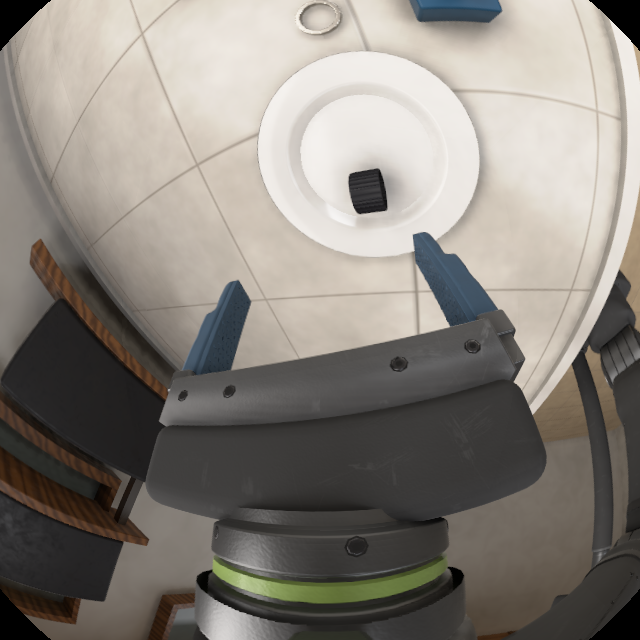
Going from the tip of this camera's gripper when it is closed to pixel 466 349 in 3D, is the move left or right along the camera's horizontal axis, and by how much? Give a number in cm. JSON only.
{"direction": "right", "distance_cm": 3.5}

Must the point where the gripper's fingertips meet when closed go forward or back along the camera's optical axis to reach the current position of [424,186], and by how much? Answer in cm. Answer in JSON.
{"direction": "forward", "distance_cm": 11.8}

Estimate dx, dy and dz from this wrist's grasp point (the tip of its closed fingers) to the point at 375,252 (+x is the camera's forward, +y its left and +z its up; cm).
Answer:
(19.4, -7.6, 6.5)

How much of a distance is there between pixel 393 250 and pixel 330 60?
265mm

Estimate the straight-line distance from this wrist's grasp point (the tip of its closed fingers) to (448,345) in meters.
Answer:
0.103

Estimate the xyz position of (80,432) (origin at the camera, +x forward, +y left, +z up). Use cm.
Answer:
(46.3, 73.0, -34.3)

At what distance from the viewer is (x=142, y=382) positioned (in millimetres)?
721

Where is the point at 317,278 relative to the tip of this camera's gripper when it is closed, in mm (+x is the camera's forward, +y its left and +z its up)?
(287, 8, 42)

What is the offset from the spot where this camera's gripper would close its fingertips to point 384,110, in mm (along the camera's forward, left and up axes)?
(62, -71, 211)

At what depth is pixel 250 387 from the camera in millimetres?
71

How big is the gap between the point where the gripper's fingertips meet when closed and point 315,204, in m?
0.216

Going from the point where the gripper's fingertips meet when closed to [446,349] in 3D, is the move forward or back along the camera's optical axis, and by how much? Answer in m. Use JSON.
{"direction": "back", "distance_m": 0.091}

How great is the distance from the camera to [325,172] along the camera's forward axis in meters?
0.294

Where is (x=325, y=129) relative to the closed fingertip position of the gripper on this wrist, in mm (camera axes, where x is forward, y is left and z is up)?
(98, -3, 204)

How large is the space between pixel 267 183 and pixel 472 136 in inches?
10.60

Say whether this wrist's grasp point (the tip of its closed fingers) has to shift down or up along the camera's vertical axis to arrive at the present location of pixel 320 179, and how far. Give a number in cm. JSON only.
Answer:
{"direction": "up", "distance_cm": 15.7}

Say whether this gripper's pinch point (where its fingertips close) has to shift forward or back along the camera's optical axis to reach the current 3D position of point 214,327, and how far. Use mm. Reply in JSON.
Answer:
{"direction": "back", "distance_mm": 27}

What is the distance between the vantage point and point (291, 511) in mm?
38

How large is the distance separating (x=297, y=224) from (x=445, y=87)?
0.271m

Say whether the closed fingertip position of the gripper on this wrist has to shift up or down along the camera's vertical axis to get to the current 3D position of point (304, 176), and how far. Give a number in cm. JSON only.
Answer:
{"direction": "up", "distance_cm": 16.3}
